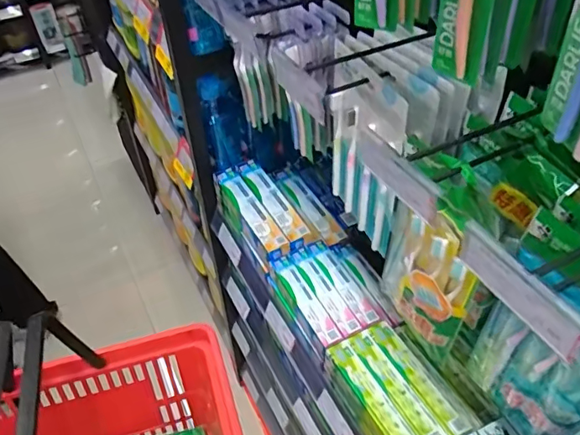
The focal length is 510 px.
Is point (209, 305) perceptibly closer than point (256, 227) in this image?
No

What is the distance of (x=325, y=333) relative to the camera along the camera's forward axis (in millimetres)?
767

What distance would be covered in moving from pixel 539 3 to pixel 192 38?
0.55m

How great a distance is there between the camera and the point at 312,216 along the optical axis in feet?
3.25

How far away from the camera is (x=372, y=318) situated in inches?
30.73

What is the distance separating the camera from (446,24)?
398 mm

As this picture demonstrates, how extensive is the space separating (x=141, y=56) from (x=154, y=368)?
1001 mm

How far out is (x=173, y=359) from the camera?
2.244 ft

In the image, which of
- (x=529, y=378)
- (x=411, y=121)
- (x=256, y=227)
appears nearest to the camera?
(x=529, y=378)

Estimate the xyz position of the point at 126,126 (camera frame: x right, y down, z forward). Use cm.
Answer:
(-61.8, -34.3, 188.6)

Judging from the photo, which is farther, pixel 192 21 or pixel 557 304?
pixel 192 21

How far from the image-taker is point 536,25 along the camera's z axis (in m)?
0.41

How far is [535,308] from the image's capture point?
0.35 m

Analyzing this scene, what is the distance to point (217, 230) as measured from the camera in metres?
1.08

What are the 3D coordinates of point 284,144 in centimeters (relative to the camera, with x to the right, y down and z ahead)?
(-1.2, -15.3, 106.4)

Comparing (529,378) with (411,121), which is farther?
(411,121)

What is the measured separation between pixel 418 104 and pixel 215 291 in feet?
3.87

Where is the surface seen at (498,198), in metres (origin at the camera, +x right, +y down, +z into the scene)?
(0.214, -0.020, 0.544)

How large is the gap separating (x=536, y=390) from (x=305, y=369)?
0.39 metres

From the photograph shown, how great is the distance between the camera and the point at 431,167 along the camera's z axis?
0.52 m

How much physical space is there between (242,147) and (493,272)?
725mm

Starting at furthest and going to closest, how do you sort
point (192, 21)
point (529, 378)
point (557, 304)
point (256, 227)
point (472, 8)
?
point (256, 227) > point (192, 21) > point (529, 378) > point (472, 8) > point (557, 304)

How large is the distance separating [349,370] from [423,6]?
0.48m
